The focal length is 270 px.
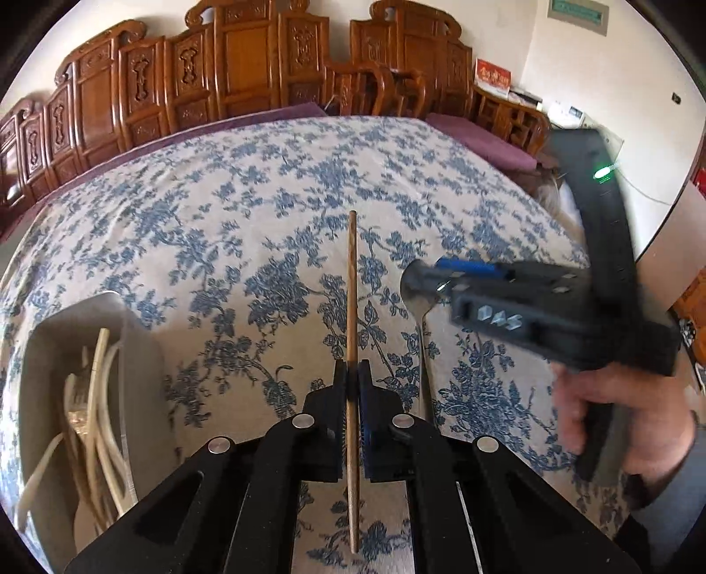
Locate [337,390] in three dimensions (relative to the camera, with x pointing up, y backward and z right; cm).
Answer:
(-3.2, -9.5, -0.6)

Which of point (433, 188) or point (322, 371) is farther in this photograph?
point (433, 188)

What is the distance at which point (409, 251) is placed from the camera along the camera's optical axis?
0.243m

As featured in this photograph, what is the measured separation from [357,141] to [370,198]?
0.648ft

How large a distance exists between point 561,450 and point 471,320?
14.4cm

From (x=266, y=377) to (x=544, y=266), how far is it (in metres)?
0.208

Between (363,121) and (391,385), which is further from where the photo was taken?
(363,121)

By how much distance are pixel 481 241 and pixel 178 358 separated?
0.302 metres

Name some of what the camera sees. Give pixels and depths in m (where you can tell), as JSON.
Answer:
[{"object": "wooden chopstick", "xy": [351, 283]}, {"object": "beige utensil holder", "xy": [145, 353], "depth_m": 0.127}]

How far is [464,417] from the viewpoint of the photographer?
154 millimetres

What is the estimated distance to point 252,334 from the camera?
0.581 feet

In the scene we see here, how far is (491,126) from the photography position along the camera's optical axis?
41.04 inches

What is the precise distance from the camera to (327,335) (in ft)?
0.601

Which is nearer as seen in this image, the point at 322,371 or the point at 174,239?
the point at 322,371

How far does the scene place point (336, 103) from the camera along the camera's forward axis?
32.63 inches

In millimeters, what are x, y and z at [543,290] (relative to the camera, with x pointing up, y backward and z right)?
(5, -114, 98)

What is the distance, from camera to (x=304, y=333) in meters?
0.182

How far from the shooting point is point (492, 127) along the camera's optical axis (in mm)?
1029
